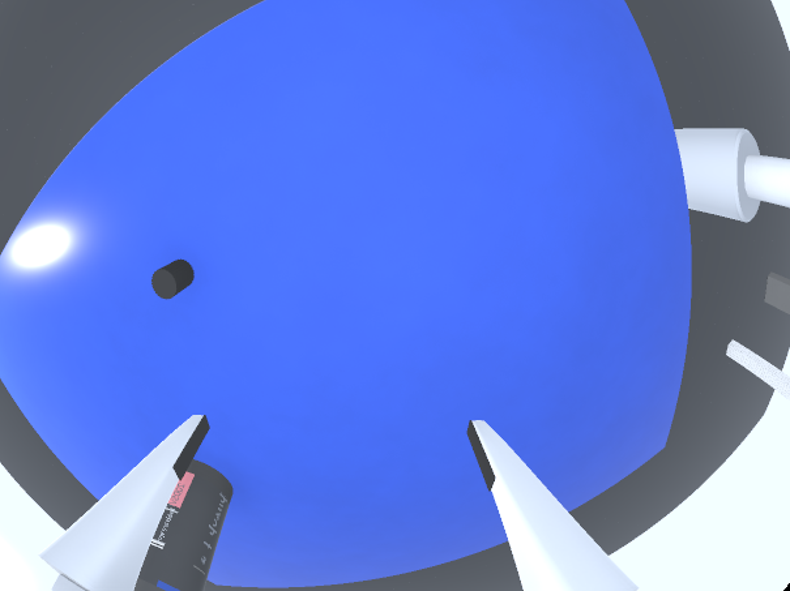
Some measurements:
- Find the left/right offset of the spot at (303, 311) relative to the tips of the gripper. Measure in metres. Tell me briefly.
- Roughly 0.023 m to the left for the spot at (303, 311).
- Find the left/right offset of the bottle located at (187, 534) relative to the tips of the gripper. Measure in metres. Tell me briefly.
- Roughly 0.116 m to the left for the bottle located at (187, 534).
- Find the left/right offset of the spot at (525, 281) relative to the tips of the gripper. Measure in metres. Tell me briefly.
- Roughly 0.104 m to the right for the spot at (525, 281).
